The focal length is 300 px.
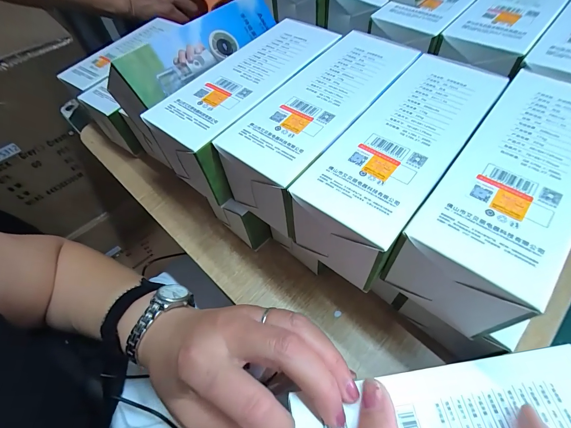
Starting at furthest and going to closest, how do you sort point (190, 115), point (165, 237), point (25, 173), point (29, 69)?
point (165, 237) → point (25, 173) → point (29, 69) → point (190, 115)

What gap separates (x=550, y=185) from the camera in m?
0.17

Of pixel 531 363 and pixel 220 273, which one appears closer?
pixel 531 363

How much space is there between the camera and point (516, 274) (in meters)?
0.14

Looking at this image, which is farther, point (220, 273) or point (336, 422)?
point (220, 273)

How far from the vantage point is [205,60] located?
292mm

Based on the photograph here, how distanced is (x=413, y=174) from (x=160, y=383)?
20.8 cm

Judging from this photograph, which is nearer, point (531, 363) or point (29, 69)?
point (531, 363)

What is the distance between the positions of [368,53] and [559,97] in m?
0.14

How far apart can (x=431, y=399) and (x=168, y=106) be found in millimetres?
271

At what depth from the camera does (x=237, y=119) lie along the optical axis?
223 mm

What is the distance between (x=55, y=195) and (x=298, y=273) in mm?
675

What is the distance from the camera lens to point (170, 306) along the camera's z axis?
25.1 cm

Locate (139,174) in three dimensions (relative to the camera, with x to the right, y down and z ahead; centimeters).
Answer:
(-19.3, -5.3, 39.7)

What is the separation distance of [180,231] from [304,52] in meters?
0.23

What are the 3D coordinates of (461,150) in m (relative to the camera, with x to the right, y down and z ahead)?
(0.111, -0.040, 0.189)

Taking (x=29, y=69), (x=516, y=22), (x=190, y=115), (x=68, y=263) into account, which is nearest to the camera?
(x=190, y=115)

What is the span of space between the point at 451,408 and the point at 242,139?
210 mm

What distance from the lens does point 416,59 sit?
0.819ft

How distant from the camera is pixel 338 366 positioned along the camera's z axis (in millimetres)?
177

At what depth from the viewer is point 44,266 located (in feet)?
0.96

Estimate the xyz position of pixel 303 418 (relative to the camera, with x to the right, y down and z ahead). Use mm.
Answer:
(10, 121, 178)

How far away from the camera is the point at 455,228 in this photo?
15.9cm
